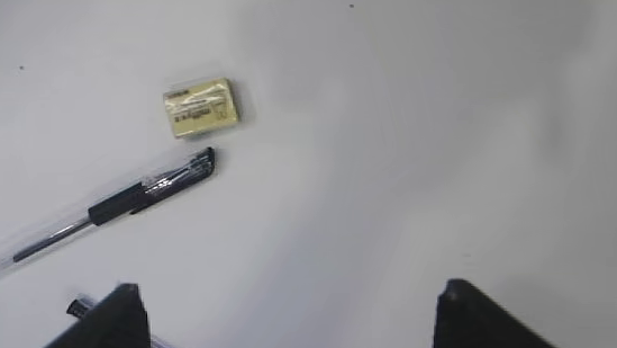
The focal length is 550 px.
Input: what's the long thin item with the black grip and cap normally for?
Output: Writing with ink
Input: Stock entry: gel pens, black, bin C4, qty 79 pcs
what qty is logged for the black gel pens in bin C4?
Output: 79 pcs
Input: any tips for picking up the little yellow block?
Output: Grip its sides gently
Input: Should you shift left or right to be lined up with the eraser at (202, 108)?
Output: left
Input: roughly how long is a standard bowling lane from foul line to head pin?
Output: It's about 60 feet, or roughly 18.3 metres.
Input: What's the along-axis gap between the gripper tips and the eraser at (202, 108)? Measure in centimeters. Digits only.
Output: 15.5
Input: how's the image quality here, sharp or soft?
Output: It's a bit soft and low-res, with fine print hard to read.
